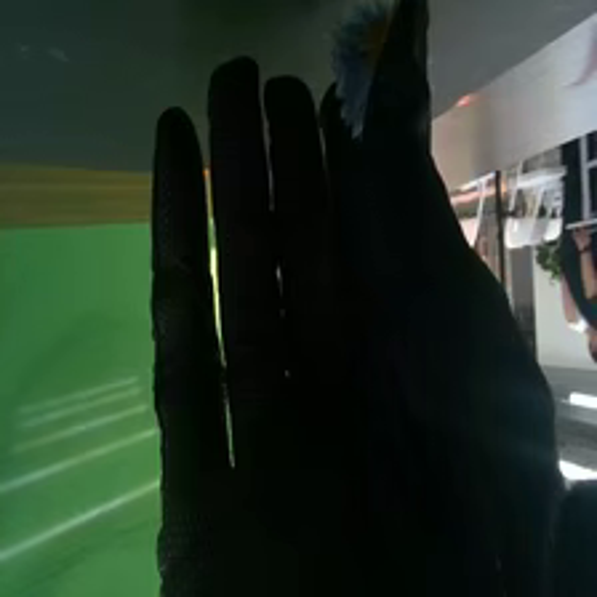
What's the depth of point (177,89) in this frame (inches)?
Around 6.0 in
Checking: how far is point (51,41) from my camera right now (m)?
Around 0.117 m
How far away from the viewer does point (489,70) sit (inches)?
Around 7.3 in
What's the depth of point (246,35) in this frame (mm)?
Around 131 mm
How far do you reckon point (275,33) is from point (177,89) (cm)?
Around 5.6 cm
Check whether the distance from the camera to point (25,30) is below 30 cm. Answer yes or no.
Yes
